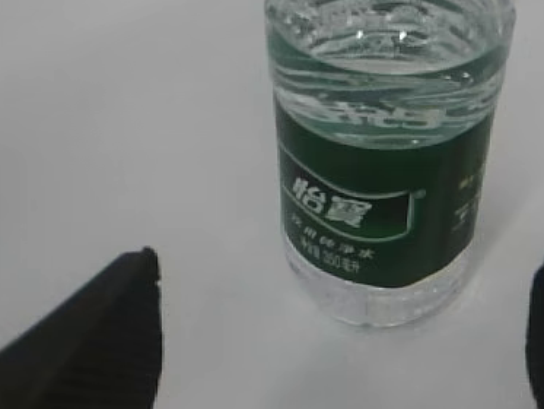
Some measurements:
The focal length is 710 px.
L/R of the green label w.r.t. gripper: right
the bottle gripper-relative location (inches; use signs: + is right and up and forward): +0, +1, +2
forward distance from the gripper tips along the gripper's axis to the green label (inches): 2
